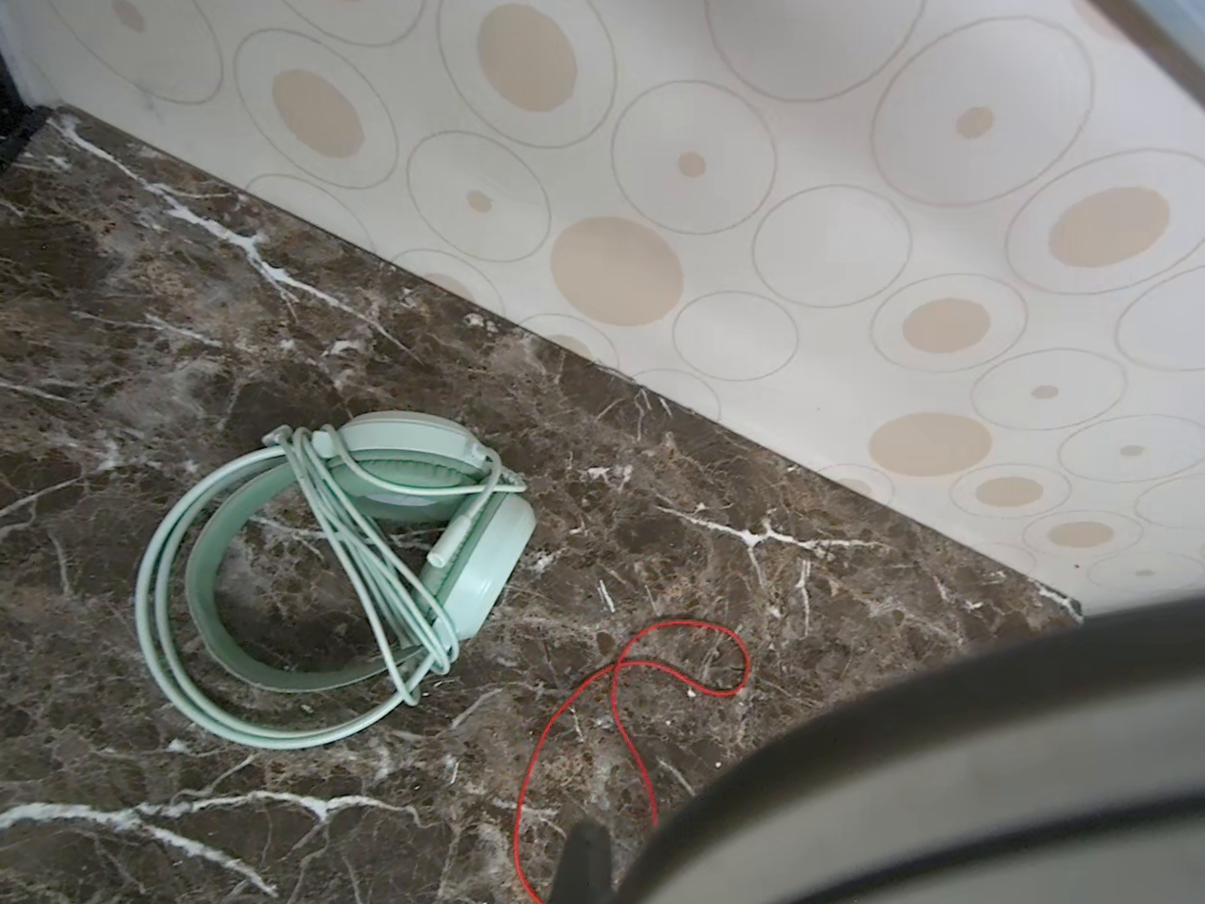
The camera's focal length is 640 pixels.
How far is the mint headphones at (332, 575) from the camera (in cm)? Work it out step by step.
True span ≈ 16.9 cm
Edge pixels: (223, 466), (429, 672)
Apparent span = sqrt((429 - 223)^2 + (672 - 466)^2) = 291 px
Distance from the camera = focal length * true span / apparent span = 640 * 16.9 / 291 = 37.2 cm
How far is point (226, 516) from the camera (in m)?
0.379
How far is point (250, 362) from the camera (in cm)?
45.3
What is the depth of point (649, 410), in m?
0.593
